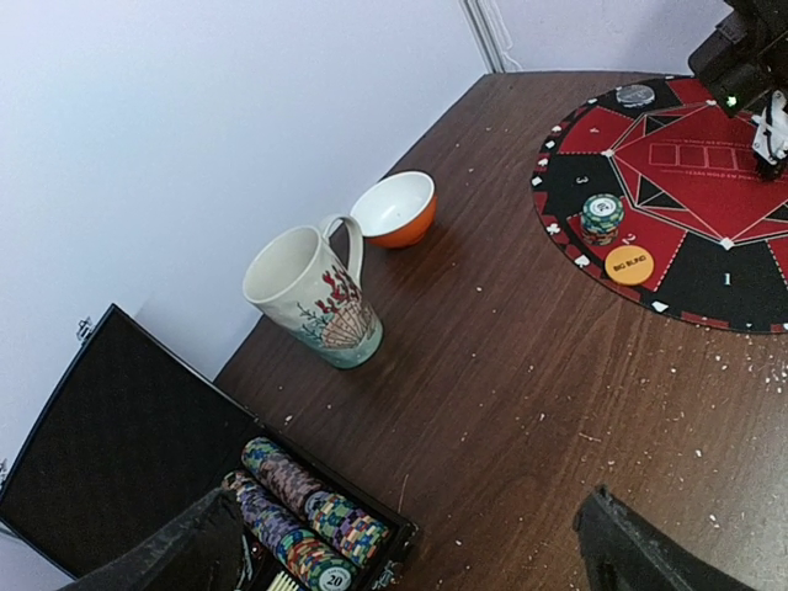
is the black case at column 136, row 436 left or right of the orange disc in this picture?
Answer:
Left
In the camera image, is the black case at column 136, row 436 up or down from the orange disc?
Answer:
Down
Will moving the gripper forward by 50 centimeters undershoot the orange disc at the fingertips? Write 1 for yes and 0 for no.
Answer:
0
